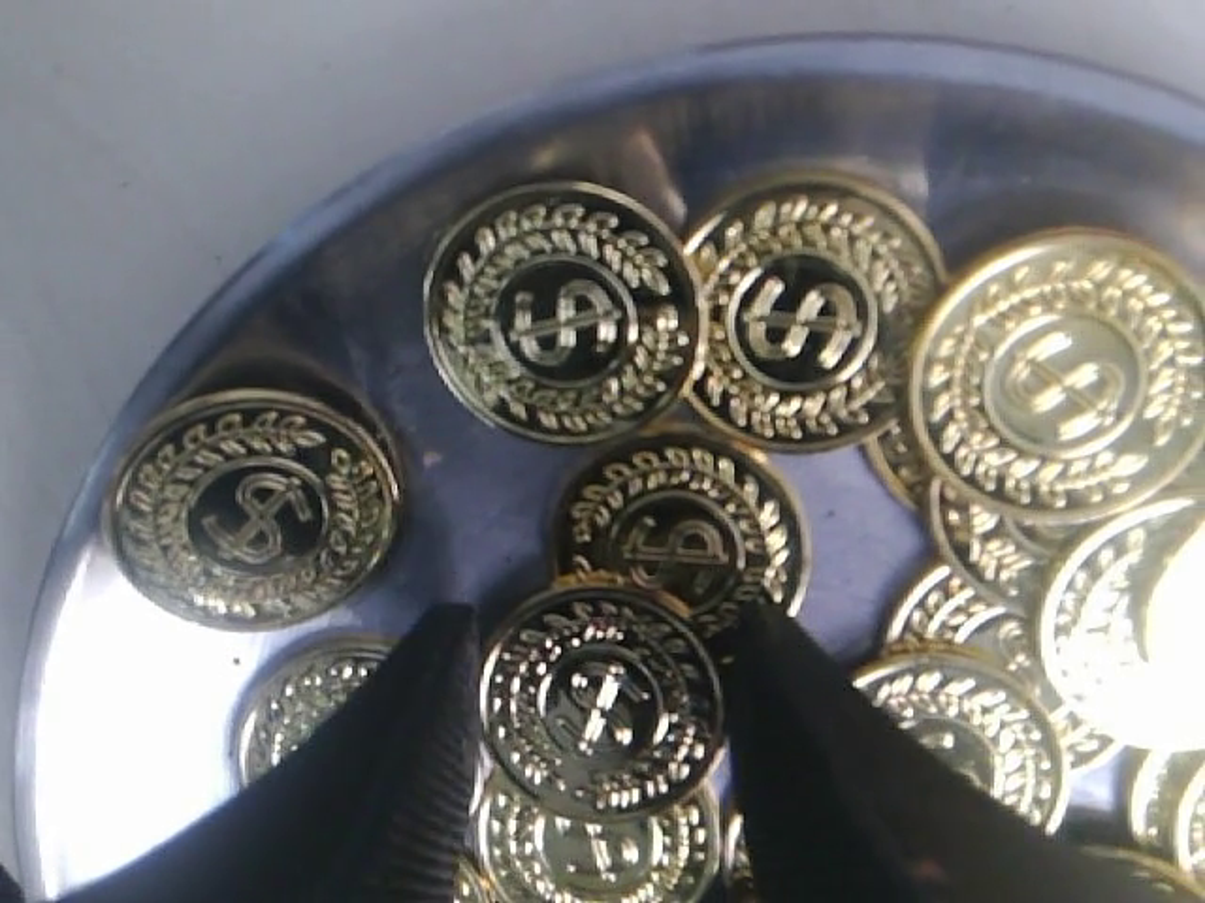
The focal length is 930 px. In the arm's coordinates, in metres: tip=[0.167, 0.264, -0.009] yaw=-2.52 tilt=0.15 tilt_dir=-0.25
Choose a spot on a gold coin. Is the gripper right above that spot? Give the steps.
Gold coin: at (603, 700)
Spot straight below the gripper: (611, 674)
Gap right in the picture ≈ -0.001 m
Gap up in the picture ≈ 0.001 m
Picture right, in the arm's axes = (cos(yaw), sin(yaw)) = (cos(-2.52), sin(-2.52)) = (-0.813, -0.582)
Picture up, in the arm's axes = (-sin(yaw), cos(yaw)) = (0.582, -0.813)
Move = gap right * picture right + gap up * picture up = -0.001 * (-0.813, -0.582) + 0.001 * (0.582, -0.813) = (0.001, 0.000) m
Goal = tip + move = (0.167, 0.264) + (0.001, 0.000) = (0.168, 0.264) m
Distance to move = sqrt(0.001^2 + 0.000^2) = 0.001 m
Lined up (within 0.02 m)? 0.001 < 0.02, so yes
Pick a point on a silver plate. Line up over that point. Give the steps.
Silver plate: at (377, 285)
Spot straight below the gripper: (611, 674)
Gap right in the picture ≈ -0.030 m
Gap up in the picture ≈ 0.050 m
Picture right, in the arm's axes = (cos(yaw), sin(yaw)) = (cos(-2.52), sin(-2.52)) = (-0.813, -0.582)
Picture up, in the arm's axes = (-sin(yaw), cos(yaw)) = (0.582, -0.813)
Move = gap right * picture right + gap up * picture up = -0.030 * (-0.813, -0.582) + 0.050 * (0.582, -0.813) = (0.053, -0.023) m
Goal = tip + move = (0.167, 0.264) + (0.053, -0.023) = (0.220, 0.241) m
Distance to move = sqrt(0.053^2 + (-0.023)^2) = 0.058 m
Already lined up (within 0.02 m)? 0.058 >= 0.02, so no
